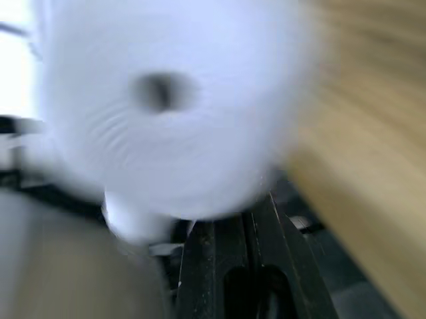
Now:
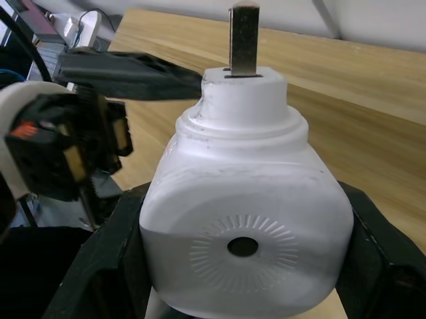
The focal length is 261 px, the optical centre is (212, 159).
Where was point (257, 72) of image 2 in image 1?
out of view
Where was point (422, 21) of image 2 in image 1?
out of view
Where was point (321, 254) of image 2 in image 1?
moved
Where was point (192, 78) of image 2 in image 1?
out of view
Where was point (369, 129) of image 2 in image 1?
out of view
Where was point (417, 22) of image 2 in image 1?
out of view
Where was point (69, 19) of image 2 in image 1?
out of view
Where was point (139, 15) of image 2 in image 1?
out of view
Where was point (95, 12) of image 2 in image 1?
out of view
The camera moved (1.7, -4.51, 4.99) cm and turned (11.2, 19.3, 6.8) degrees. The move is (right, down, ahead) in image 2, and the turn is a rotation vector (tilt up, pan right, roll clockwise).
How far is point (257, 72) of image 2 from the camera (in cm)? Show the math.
Match in image 1: out of view, so can't triangulate
Estimated depth ~ 7.1 cm
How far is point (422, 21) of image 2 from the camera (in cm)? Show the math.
Match in image 1: out of view, so can't triangulate
Estimated depth ~ 19.5 cm
